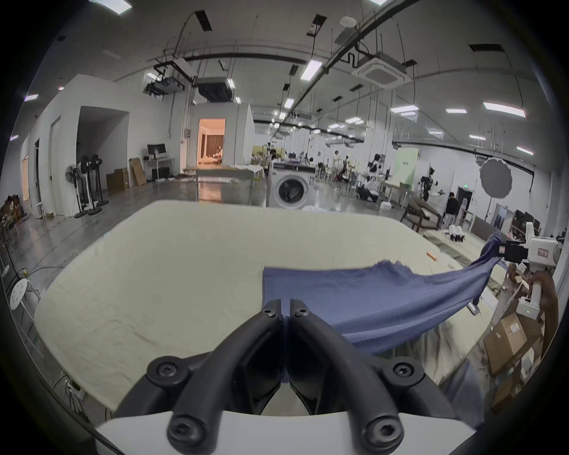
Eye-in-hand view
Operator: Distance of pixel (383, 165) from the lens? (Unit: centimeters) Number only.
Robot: 634.1
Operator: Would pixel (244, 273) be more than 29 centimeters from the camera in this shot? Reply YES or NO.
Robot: YES
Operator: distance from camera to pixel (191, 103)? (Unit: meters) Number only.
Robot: 4.719
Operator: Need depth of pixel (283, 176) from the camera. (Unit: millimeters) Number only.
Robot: 2141
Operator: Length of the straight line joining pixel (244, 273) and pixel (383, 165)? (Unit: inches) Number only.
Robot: 312.1
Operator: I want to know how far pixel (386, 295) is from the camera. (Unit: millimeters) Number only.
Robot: 464
